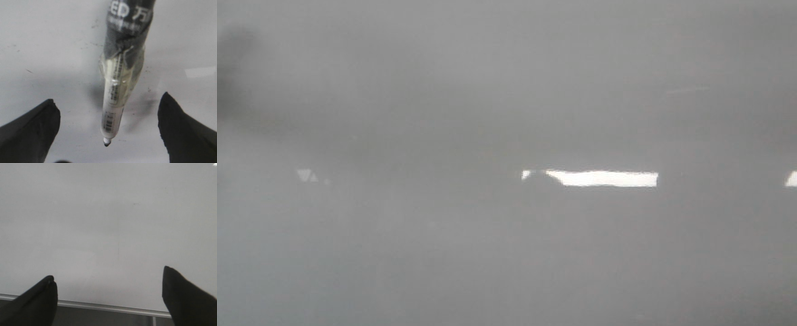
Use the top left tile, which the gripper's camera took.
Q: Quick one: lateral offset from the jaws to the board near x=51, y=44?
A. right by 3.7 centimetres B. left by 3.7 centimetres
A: B
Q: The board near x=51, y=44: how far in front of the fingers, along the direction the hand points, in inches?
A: 0.6 inches
